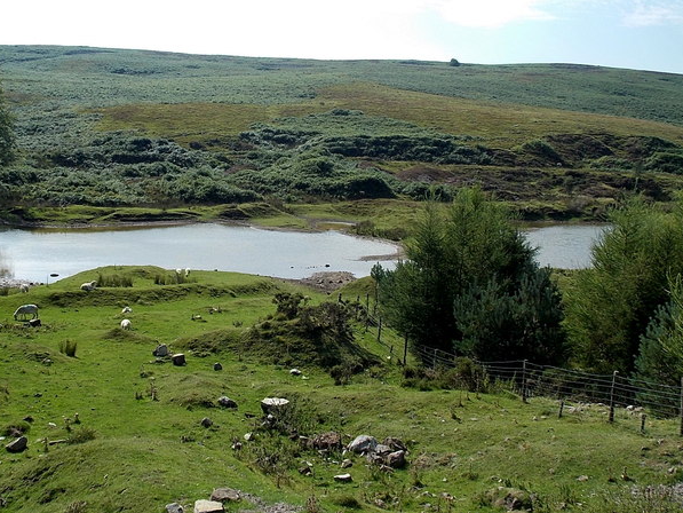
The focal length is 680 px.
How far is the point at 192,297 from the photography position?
3878cm

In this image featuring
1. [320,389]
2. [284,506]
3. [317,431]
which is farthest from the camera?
[320,389]

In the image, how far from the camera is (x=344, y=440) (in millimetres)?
18909

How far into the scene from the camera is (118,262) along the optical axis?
52907 millimetres

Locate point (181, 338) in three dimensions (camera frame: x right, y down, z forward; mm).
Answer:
(-6810, 3477, 28491)

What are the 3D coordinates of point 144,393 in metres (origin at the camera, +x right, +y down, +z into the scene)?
(-6.41, 4.45, 21.83)

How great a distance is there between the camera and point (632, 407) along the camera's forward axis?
21.4 m

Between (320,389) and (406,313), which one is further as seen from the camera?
(406,313)

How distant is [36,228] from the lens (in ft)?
229

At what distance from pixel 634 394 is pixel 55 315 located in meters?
25.4

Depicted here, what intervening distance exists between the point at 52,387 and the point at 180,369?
4728 millimetres

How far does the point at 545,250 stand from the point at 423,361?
144 feet

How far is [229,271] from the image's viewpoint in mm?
50534

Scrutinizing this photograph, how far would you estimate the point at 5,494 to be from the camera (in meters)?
14.2

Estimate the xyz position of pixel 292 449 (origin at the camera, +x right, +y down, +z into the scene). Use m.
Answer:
(-1.31, 5.09, 18.02)

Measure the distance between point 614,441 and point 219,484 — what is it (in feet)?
31.0

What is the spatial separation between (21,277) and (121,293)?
531 inches

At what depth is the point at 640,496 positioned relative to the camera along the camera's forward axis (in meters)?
14.2

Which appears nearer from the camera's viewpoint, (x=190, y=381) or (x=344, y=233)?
(x=190, y=381)

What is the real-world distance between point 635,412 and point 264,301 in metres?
22.8

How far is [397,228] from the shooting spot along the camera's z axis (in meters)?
77.7

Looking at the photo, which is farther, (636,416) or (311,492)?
(636,416)

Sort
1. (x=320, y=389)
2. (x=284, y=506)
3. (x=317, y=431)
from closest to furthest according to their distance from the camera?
(x=284, y=506) < (x=317, y=431) < (x=320, y=389)
